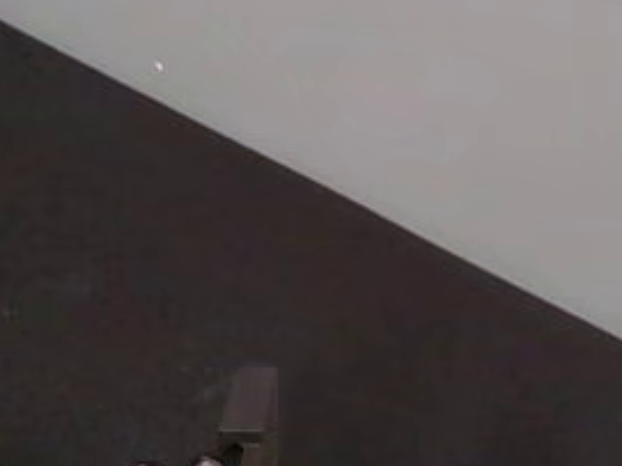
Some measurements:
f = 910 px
What's the extra depth of the spot at column 210, row 161 beyond the spot at column 324, row 336?
1) 15.8 cm
2) 3.4 cm
3) 7.3 cm
4) 33.9 cm
=> 3
Tell me the distance between the camera and the spot at column 515, row 313.
1) 9.9 cm
2) 41.1 cm
3) 4.9 cm
4) 20.2 cm
=> 2
Not the pixel distance, the real one: how far is the spot at column 411, row 267 from the spot at column 324, row 336?
1) 4.2 cm
2) 12.0 cm
3) 2.5 cm
4) 7.1 cm
=> 4
how far away is the spot at column 191, row 375 from the camera in this shot
1) 15.8 cm
2) 33.0 cm
3) 68.7 cm
4) 7.6 cm
=> 2
